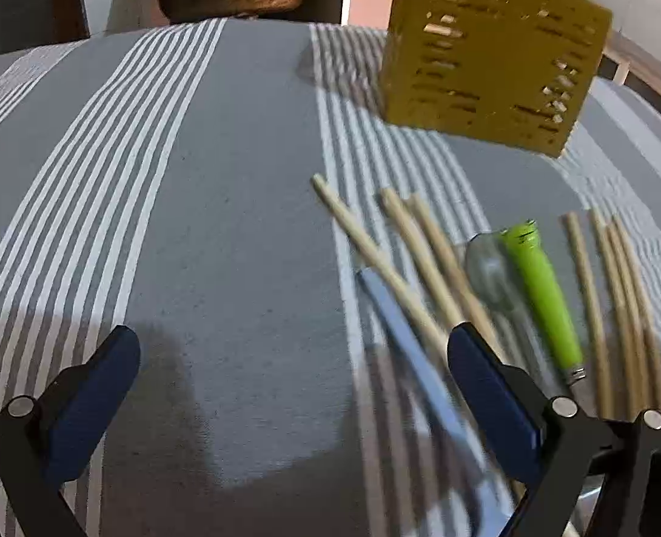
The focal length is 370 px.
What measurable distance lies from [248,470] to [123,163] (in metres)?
0.178

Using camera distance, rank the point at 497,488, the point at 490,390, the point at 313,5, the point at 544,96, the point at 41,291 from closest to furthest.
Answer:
the point at 490,390 → the point at 497,488 → the point at 41,291 → the point at 544,96 → the point at 313,5

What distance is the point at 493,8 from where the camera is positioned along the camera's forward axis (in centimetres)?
17.3

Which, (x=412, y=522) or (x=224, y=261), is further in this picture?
(x=224, y=261)

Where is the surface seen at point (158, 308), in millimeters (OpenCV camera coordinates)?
(-70, 18, 142)

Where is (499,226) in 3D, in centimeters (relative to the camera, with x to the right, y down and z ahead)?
(9.5, -2.1, 19.4)

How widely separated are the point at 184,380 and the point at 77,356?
0.153 feet

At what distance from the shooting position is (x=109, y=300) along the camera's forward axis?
0.458 ft

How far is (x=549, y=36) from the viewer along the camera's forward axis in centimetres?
18.1

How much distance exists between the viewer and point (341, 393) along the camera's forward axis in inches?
5.28

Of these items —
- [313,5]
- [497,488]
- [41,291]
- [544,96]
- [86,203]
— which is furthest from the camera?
[313,5]

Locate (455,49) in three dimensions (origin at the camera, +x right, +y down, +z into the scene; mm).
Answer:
(84, -135, 200)

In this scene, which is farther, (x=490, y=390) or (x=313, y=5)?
(x=313, y=5)

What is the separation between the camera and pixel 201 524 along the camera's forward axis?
0.098 meters

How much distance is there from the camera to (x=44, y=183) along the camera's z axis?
0.562 ft

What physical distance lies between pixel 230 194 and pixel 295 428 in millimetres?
120

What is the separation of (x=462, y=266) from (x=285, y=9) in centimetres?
108.1

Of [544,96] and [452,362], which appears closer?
[452,362]

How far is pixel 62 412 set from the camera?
0.062 meters

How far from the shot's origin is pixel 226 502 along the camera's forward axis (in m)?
0.104

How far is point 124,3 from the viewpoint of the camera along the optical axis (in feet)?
3.230

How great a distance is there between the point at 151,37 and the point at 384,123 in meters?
0.263
